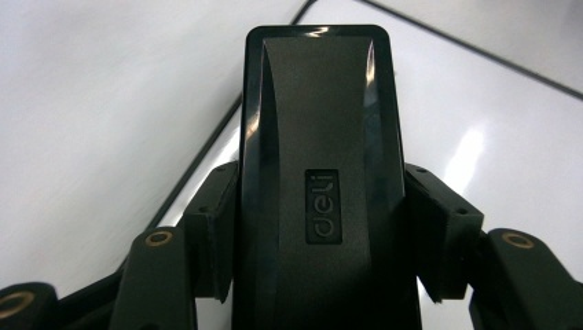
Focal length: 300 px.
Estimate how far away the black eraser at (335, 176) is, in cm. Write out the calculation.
Actual size ≈ 4.4 cm
Edge pixels: (241, 176), (402, 176)
Size in pixels = 402 - 241 = 161 px
Depth = focal length · actual size / size in pixels = 300 · 4.4 / 161 = 8.2 cm
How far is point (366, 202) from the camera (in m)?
0.079
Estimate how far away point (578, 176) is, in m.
0.132
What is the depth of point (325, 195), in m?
0.079
